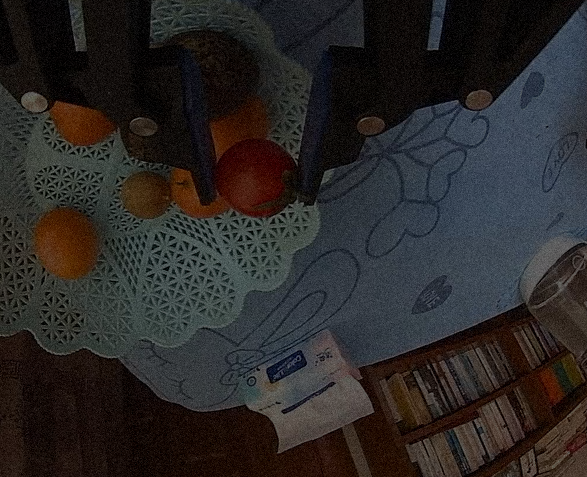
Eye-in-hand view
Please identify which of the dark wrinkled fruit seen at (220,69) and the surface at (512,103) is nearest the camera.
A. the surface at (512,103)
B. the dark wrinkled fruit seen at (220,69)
B
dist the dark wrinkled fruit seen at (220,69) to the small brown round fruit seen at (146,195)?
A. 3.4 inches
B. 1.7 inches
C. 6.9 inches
A
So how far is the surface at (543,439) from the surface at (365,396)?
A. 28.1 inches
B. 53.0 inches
B
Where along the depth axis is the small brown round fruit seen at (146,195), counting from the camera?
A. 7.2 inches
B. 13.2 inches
A
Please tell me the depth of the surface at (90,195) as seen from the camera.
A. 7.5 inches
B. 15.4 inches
A
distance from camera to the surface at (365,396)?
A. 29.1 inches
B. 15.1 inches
B
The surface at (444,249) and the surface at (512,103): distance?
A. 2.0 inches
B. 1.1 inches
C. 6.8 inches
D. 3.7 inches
C
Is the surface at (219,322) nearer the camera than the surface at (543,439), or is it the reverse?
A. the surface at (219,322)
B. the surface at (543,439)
A
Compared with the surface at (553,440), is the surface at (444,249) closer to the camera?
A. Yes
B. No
A
